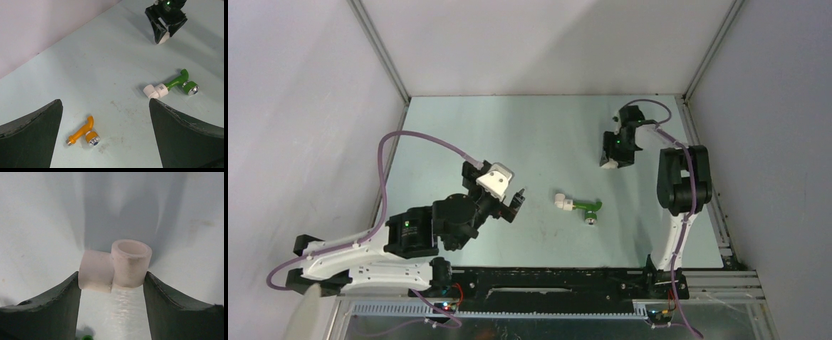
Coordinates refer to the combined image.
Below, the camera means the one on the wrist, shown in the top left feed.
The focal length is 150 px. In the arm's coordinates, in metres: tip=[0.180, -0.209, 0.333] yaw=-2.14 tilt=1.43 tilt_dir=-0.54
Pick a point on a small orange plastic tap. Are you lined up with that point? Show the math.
Small orange plastic tap: at (80, 132)
Where the gripper would land if lowered vertically: (131, 149)
Offset right in the image: about -0.147 m
Offset up in the image: about 0.051 m
Image right, in the arm's axes = (cos(yaw), sin(yaw)) = (cos(-2.14), sin(-2.14)) = (-0.539, -0.842)
Image up, in the arm's axes = (-sin(yaw), cos(yaw)) = (0.842, -0.539)
Move = offset right * image right + offset up * image up = -0.147 * (-0.539, -0.842) + 0.051 * (0.842, -0.539) = (0.122, 0.096) m
Goal = tip + move = (0.180, -0.209) + (0.122, 0.096) = (0.302, -0.113) m
Length of the move = sqrt(0.122^2 + 0.096^2) = 0.155 m
Lined up (within 0.02 m)? 0.155 >= 0.02, so no
